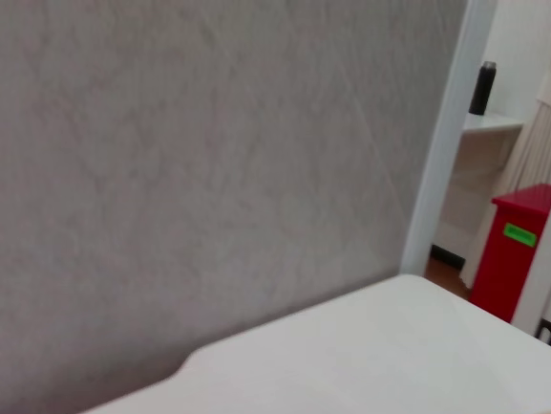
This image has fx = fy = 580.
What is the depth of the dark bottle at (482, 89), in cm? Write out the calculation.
True size ≈ 21.4 cm
Endpoints: (476, 113), (490, 61)
Apparent size = √((490 − 476)² + (113 − 61)²) = 54 px
Distance = focal length × true size ÷ apparent size = 580 × 21.4 ÷ 54 = 229.9 cm
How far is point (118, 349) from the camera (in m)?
0.548
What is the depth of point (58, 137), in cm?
42.9
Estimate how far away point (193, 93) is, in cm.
49.6
